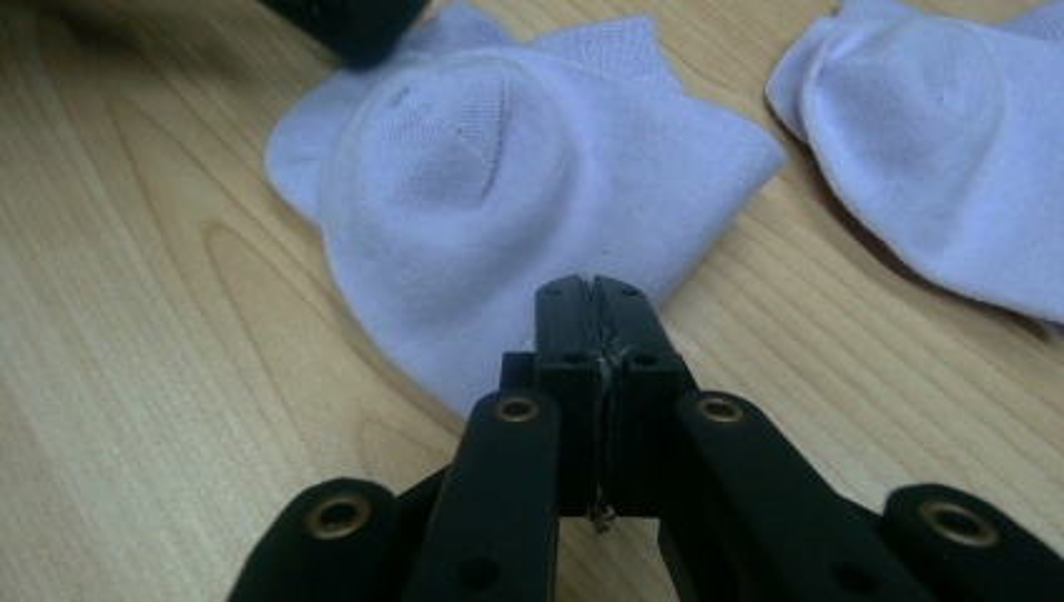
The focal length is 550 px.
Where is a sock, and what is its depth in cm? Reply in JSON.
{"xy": [523, 166], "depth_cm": 11.2}
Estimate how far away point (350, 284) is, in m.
0.108
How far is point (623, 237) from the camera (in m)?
0.104
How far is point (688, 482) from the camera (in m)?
0.065
